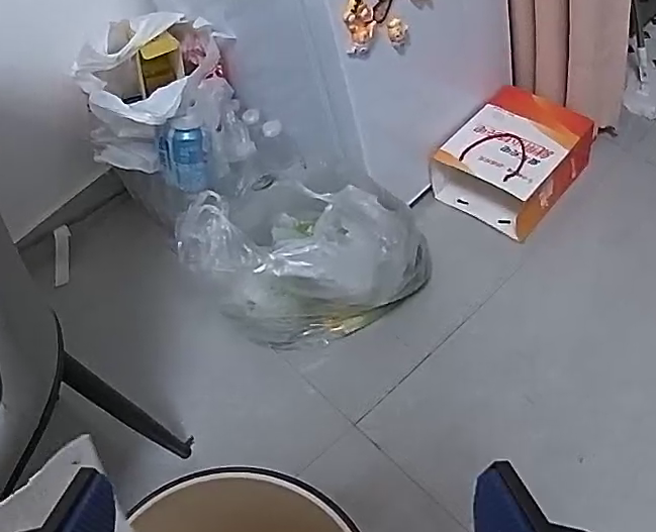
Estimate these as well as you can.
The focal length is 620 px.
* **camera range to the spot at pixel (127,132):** 99.2 cm
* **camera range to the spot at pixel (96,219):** 136.7 cm
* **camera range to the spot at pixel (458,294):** 104.0 cm
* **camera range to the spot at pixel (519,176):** 103.8 cm
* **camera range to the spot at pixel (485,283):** 104.1 cm
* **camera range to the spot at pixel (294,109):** 104.6 cm
